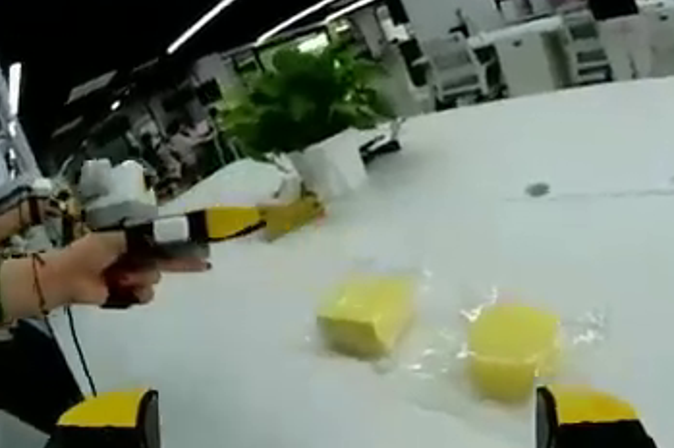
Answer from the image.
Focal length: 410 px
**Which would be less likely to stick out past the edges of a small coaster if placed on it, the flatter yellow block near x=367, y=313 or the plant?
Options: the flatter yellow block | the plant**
the flatter yellow block

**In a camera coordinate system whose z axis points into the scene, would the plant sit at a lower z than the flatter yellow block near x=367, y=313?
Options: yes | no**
no

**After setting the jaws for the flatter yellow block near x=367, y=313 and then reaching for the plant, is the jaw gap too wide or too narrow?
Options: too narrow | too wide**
too narrow

